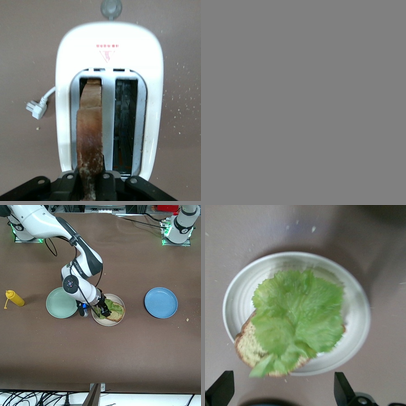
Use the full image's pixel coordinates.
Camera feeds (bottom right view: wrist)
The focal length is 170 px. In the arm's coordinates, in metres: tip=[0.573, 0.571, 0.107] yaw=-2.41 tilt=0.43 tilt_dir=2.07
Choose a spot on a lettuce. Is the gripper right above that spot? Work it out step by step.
Lettuce: pixel (298, 312)
Where the gripper would land: (291, 343)
Gap right in the image ≈ 0.008 m
Gap up in the image ≈ 0.040 m
Image right, in the arm's axes = (cos(yaw), sin(yaw)) = (cos(-2.41), sin(-2.41)) = (-0.744, -0.668)
Image up, in the arm's axes = (-sin(yaw), cos(yaw)) = (0.668, -0.744)
Move = gap right · image right + gap up · image up = 0.008 · (-0.744, -0.668) + 0.040 · (0.668, -0.744) = (0.021, -0.035) m
Goal = tip + move = (0.573, 0.571) + (0.021, -0.035) = (0.594, 0.536) m
Length of the move = √(0.021² + (-0.035)²) = 0.041 m
Lined up (within 0.02 m)? 0.041 ≥ 0.02, so no
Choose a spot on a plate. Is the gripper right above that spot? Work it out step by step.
Plate: pixel (238, 298)
Where the gripper would land: (291, 343)
Gap right in the image ≈ -0.077 m
Gap up in the image ≈ 0.032 m
Image right, in the arm's axes = (cos(yaw), sin(yaw)) = (cos(-2.41), sin(-2.41)) = (-0.744, -0.668)
Image up, in the arm's axes = (-sin(yaw), cos(yaw)) = (0.668, -0.744)
Move = gap right · image right + gap up · image up = -0.077 · (-0.744, -0.668) + 0.032 · (0.668, -0.744) = (0.079, 0.028) m
Goal = tip + move = (0.573, 0.571) + (0.079, 0.028) = (0.652, 0.599) m
Length of the move = √(0.079² + 0.028²) = 0.084 m
Lined up (within 0.02 m)? 0.084 ≥ 0.02, so no
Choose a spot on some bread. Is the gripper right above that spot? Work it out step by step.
Bread: pixel (244, 345)
Where the gripper would land: (291, 343)
Gap right in the image ≈ -0.073 m
Gap up in the image ≈ -0.033 m
Image right, in the arm's axes = (cos(yaw), sin(yaw)) = (cos(-2.41), sin(-2.41)) = (-0.744, -0.668)
Image up, in the arm's axes = (-sin(yaw), cos(yaw)) = (0.668, -0.744)
Move = gap right · image right + gap up · image up = -0.073 · (-0.744, -0.668) + (-0.033) · (0.668, -0.744) = (0.032, 0.073) m
Goal = tip + move = (0.573, 0.571) + (0.032, 0.073) = (0.605, 0.644) m
Length of the move = √(0.032² + 0.073²) = 0.080 m
Lined up (within 0.02 m)? 0.080 ≥ 0.02, so no
